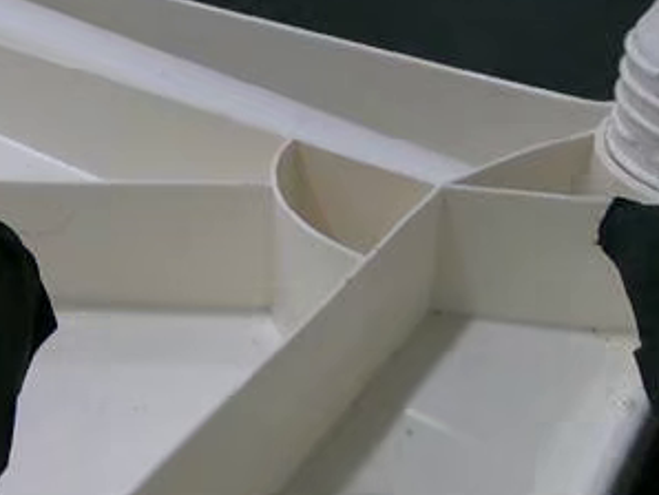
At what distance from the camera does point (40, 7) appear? 30.3 cm
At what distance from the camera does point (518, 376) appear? 19.5 cm
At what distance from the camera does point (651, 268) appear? 9.9 cm
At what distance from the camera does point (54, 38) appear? 28.5 cm
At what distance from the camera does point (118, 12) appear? 29.0 cm
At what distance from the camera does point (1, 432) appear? 9.0 cm
